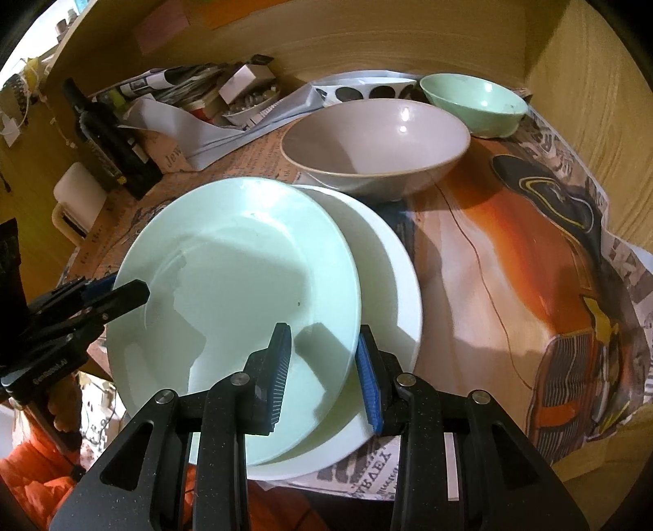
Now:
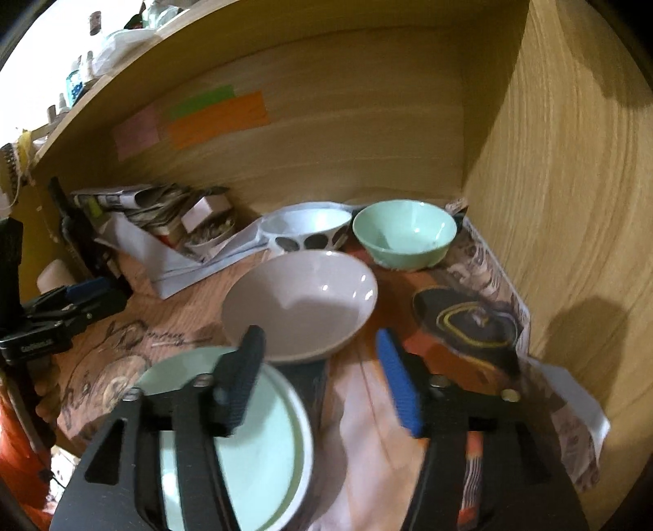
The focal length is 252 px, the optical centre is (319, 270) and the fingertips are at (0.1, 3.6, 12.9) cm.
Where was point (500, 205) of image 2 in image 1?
[570, 93]
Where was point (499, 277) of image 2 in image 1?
[571, 162]
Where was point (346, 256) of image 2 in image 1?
[422, 102]
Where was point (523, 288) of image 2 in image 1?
[598, 172]
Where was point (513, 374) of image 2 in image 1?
[595, 258]
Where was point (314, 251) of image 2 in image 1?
[382, 99]
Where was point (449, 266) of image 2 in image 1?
[520, 142]
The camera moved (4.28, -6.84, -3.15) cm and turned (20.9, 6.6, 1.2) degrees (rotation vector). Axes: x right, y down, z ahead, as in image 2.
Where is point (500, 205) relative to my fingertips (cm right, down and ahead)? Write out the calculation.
Match in image 1: (570, 93)
Lens distortion: too large to triangulate
Depth ≈ 23.3 cm
Right of the camera ≈ 21.4 cm
Down from the camera ≈ -7.7 cm
From the fingertips = (right, down, depth) − fingertips = (21.4, -7.7, 23.3) − (0.1, 3.6, 12.9) = (21.3, -11.3, 10.4) cm
Between the fingers? no
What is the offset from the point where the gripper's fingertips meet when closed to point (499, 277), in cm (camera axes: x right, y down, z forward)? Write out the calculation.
Match in image 1: (571, 162)
Lens distortion: too large to triangulate
Depth ≈ 25.0 cm
Right of the camera ≈ 21.9 cm
Down from the camera ≈ 0.8 cm
From the fingertips = (right, down, depth) − fingertips = (21.9, 0.8, 25.0) − (0.1, 3.6, 12.9) = (21.8, -2.8, 12.1) cm
Between the fingers? no
